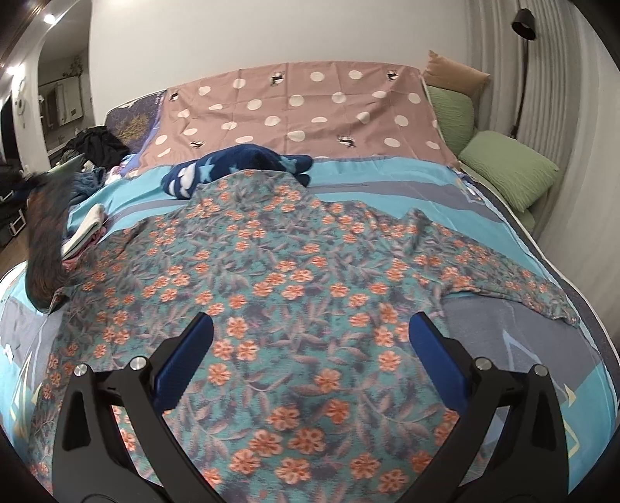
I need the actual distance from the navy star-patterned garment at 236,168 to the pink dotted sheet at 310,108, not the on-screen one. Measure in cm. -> 77.6 cm.
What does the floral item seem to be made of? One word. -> Fabric
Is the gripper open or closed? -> Open
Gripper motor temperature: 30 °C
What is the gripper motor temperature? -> The gripper motor temperature is 30 °C.
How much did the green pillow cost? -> Can't tell from the photo
